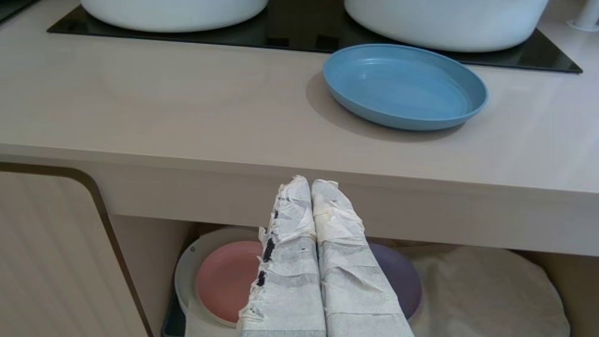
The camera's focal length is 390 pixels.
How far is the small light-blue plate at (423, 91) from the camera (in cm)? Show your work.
True span ≈ 19.1 cm
Edge pixels: (323, 70), (484, 104)
Span in pixels = √((484 − 323)² + (104 − 70)²) = 165 px
Distance from the camera = focal length × true span ÷ span in pixels = 390 × 19.1 ÷ 165 = 45.1 cm
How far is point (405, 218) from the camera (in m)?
0.417
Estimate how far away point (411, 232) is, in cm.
43.5
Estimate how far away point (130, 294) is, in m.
0.537
